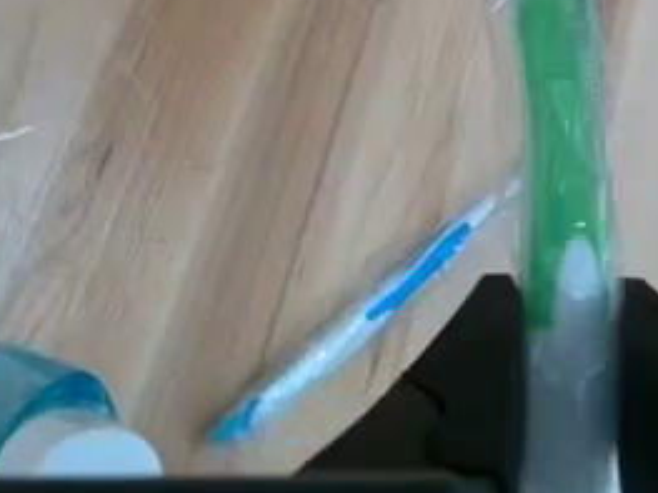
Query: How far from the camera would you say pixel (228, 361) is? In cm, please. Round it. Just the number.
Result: 26
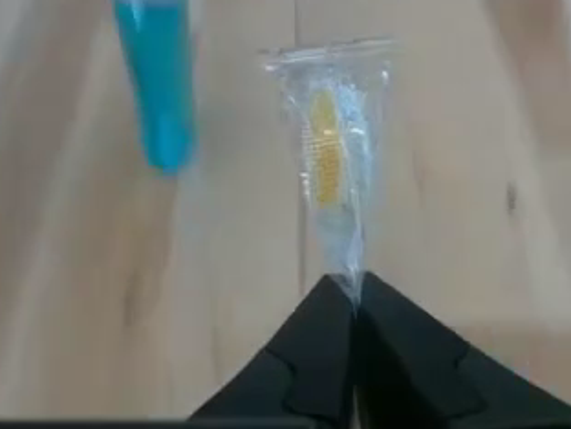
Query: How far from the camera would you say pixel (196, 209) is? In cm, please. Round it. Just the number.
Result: 21
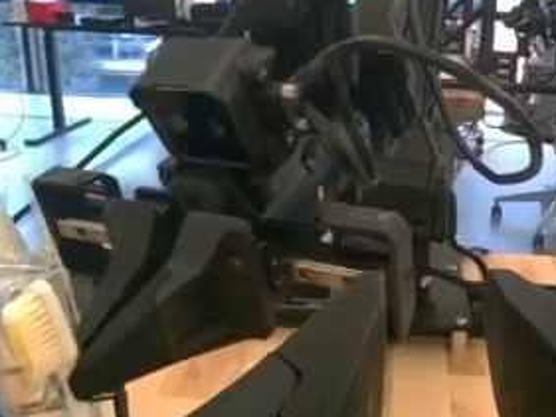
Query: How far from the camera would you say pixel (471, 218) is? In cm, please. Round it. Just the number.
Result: 307
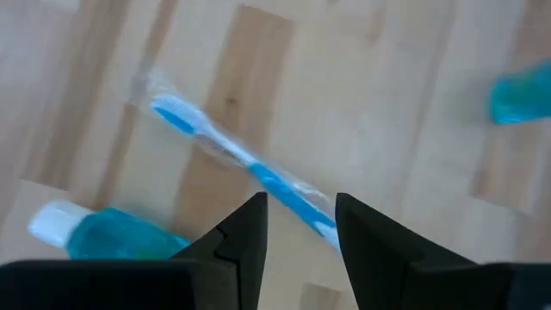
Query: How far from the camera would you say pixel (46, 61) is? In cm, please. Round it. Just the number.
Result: 16
